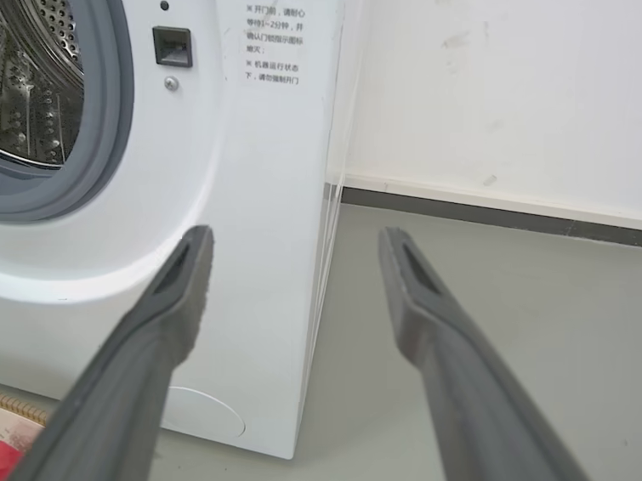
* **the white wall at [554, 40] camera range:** 71.6 centimeters
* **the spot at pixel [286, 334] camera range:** 35.7 centimeters
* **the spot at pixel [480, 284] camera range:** 81.2 centimeters
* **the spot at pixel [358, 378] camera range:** 63.4 centimeters
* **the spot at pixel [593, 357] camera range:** 70.1 centimeters
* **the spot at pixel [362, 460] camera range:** 54.4 centimeters
